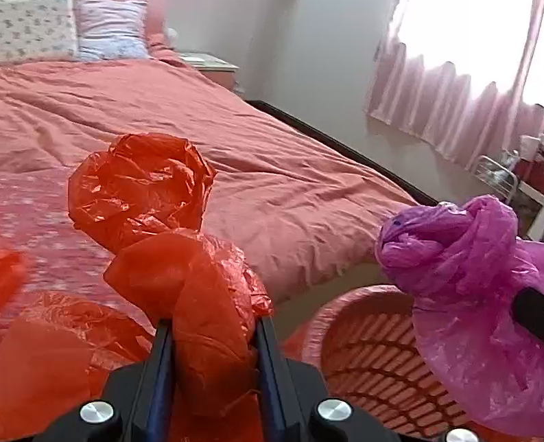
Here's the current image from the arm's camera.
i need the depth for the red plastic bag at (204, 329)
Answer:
0.11 meters
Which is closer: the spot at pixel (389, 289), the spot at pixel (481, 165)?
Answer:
the spot at pixel (389, 289)
